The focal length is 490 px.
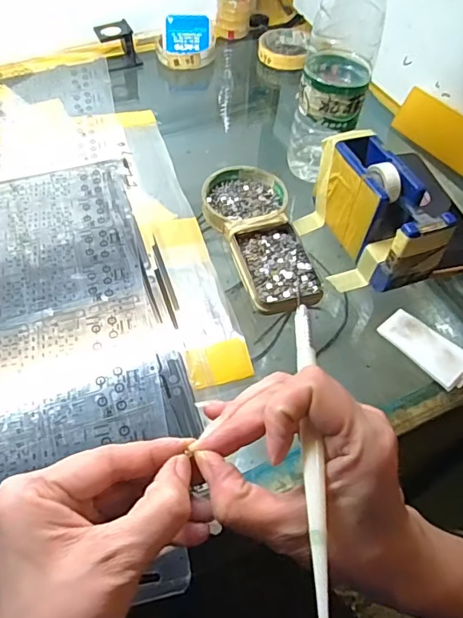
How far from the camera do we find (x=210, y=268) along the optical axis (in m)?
0.429

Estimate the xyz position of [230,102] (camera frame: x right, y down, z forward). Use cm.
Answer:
(-0.2, -36.0, 82.2)

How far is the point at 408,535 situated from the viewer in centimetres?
24.2

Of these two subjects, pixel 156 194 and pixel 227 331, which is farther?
pixel 156 194

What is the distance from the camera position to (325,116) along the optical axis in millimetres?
449

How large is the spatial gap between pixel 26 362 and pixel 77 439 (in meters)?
0.073

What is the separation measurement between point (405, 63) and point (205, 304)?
0.431m

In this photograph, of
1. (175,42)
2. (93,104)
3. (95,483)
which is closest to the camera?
(95,483)

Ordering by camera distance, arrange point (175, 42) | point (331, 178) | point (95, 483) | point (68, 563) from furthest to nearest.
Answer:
point (175, 42), point (331, 178), point (95, 483), point (68, 563)

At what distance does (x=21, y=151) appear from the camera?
1.675 feet

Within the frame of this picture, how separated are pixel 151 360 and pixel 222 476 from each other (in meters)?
0.159

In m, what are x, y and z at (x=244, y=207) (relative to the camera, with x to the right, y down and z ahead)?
(0.012, -0.101, 0.480)

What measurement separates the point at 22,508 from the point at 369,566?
0.151 metres

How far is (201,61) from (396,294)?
425mm

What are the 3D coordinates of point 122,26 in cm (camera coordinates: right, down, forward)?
(-14.7, -38.2, 62.6)

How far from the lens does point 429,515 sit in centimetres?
121.0

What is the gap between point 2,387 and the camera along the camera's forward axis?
1.143ft

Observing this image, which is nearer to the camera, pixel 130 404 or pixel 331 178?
pixel 130 404

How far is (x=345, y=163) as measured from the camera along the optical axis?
42.4cm

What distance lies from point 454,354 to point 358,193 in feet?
0.495

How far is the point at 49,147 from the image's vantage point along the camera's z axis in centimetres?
51.6

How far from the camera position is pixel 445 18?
52.4 cm

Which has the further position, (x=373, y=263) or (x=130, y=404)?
(x=373, y=263)
